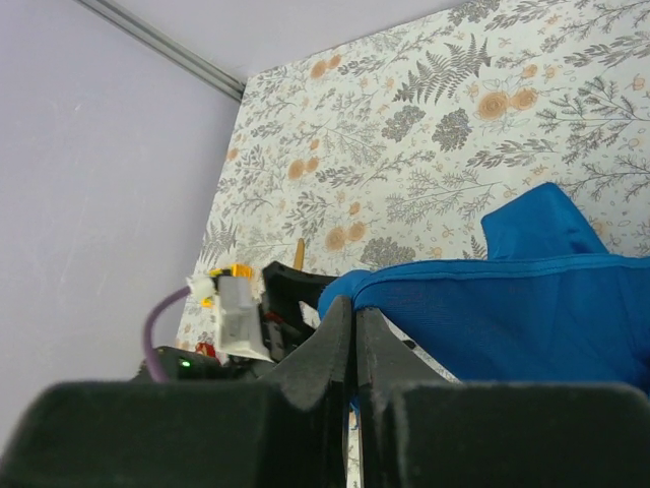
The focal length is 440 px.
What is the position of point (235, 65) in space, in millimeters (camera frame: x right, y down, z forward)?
(-191, -382, 959)

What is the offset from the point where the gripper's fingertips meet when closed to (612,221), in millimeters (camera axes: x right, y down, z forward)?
(277, -43, 268)

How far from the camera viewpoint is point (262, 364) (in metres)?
0.395

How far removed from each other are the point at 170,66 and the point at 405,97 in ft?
1.761

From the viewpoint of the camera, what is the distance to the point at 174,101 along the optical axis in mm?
939

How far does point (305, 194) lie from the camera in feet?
2.464

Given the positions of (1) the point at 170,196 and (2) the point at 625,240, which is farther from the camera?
(1) the point at 170,196

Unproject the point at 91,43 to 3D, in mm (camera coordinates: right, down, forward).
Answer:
(-419, -362, 823)

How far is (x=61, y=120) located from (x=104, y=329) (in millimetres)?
381

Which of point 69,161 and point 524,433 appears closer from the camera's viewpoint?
point 524,433

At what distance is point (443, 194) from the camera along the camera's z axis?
0.563m

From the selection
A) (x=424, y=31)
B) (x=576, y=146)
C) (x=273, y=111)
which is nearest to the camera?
(x=576, y=146)

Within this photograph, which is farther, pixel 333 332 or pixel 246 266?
pixel 246 266

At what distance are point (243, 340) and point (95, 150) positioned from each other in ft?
2.092

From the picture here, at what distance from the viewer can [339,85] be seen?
772 millimetres

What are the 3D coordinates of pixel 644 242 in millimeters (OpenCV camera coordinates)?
(304, -2, 393)

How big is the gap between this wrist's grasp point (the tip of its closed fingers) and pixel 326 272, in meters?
0.518

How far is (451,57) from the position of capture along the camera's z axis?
0.617 meters

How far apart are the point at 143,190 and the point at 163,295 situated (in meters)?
0.215

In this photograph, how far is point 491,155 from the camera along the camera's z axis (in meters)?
0.531

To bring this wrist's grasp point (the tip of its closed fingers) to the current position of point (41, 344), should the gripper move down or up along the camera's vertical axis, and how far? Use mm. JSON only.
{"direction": "down", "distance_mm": 151}

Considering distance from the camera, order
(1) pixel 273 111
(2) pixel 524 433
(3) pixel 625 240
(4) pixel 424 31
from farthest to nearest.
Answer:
1. (1) pixel 273 111
2. (4) pixel 424 31
3. (3) pixel 625 240
4. (2) pixel 524 433

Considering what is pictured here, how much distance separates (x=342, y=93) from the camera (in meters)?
0.760

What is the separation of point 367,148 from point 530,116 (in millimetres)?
248

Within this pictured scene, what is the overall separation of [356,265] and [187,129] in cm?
54.6

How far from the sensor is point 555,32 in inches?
20.36

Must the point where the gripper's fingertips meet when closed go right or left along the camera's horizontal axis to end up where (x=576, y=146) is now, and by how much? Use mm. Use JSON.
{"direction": "right", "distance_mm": 266}
